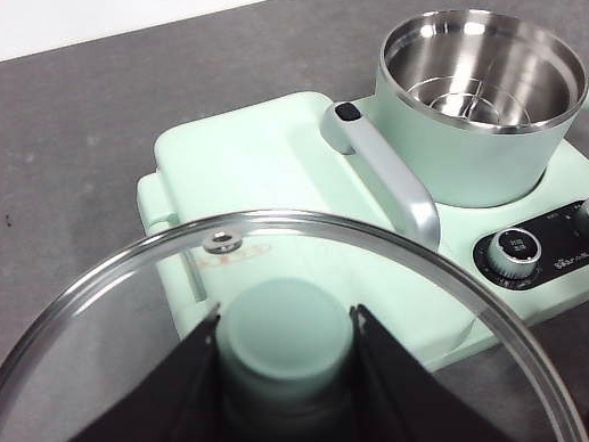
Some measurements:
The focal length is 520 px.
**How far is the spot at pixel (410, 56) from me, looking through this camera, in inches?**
I'd say 17.9 in.

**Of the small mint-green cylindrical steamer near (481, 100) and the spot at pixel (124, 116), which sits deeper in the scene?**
The spot at pixel (124, 116) lies farther out.

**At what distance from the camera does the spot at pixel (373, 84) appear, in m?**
0.617 m or so.

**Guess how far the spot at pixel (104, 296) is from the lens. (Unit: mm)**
I'd estimate 174 mm.

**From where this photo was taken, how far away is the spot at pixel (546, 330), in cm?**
Around 41.6 cm.

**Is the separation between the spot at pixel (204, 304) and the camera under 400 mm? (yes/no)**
yes

